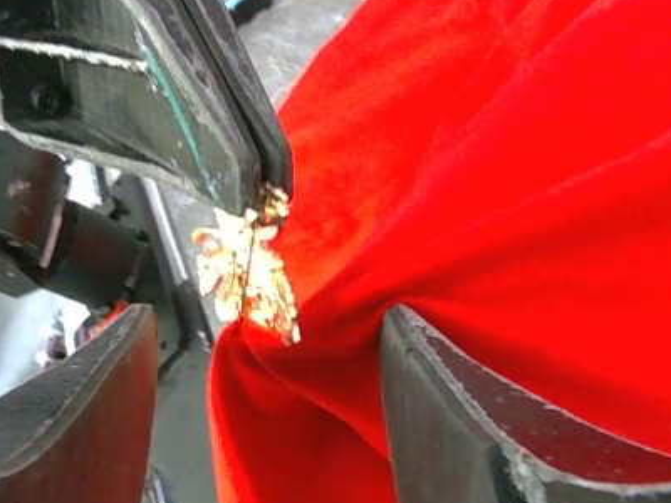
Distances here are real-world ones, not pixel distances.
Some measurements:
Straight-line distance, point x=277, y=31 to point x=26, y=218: 23 centimeters.
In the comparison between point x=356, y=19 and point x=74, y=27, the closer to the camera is point x=74, y=27.
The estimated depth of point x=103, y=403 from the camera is 10 centimeters.
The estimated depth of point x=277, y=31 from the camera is 52 centimeters.
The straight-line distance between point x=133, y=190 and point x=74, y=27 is 39 centimeters.
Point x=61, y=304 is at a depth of 57 centimeters.
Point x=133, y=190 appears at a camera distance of 55 centimeters.
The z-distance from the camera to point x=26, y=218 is 40 centimeters.
